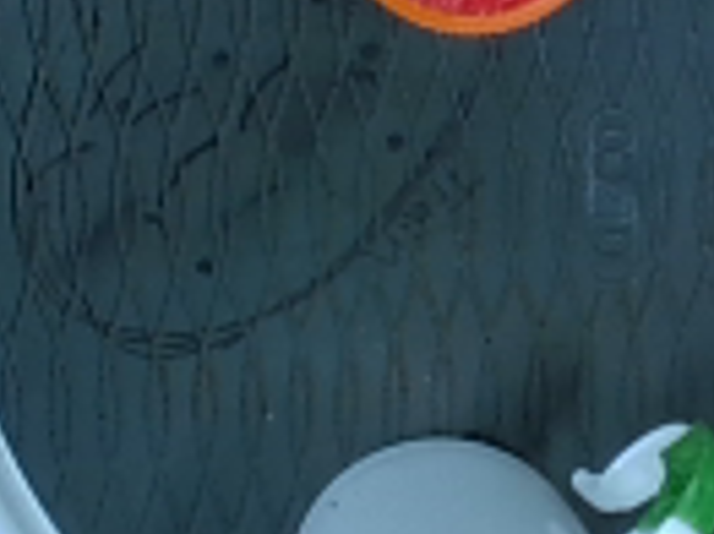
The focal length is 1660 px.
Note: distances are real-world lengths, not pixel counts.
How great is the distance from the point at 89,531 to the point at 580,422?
0.106m

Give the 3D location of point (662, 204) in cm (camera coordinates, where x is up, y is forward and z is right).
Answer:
(1.3, 34.1, 6.2)

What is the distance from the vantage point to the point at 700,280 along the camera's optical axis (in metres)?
0.345

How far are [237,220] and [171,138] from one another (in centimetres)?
2.1

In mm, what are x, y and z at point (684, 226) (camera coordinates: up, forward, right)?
(8, 342, 67)

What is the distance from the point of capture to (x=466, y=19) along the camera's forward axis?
0.287m

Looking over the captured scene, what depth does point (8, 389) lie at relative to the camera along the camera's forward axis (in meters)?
0.344

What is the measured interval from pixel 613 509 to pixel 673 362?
0.045 metres

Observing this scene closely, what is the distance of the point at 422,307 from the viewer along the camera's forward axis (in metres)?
0.344

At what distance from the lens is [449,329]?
0.346 m

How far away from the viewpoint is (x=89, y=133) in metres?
0.333

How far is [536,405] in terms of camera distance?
1.148ft

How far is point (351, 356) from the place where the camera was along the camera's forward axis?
0.346 meters

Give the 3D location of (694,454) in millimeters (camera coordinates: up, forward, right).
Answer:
(-32, 289, 58)

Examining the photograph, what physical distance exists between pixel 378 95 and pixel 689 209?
68 millimetres

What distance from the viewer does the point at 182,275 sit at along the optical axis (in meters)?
0.341

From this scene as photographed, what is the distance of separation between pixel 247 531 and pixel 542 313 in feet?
0.255

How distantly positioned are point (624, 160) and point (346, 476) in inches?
3.41
